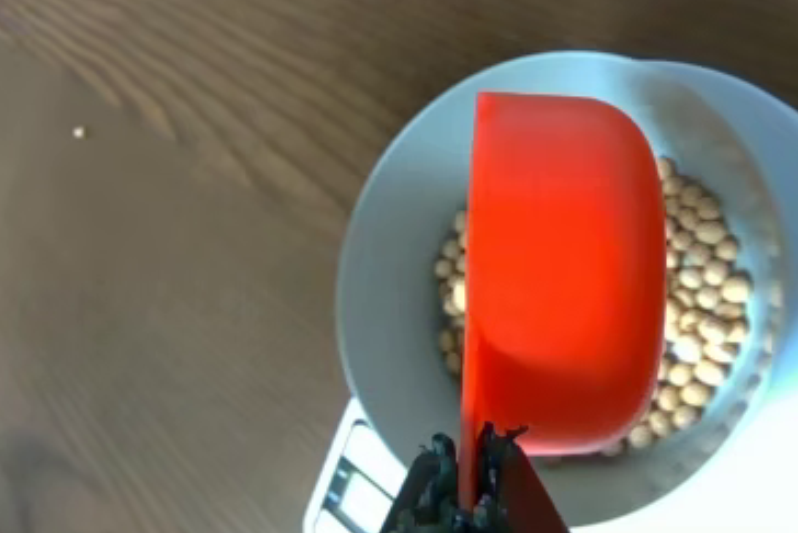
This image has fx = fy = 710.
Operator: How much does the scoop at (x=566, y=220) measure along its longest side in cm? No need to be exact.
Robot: 6
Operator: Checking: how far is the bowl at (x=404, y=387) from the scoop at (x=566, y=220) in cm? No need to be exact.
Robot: 11
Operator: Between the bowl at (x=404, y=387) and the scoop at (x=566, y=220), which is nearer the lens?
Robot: scoop
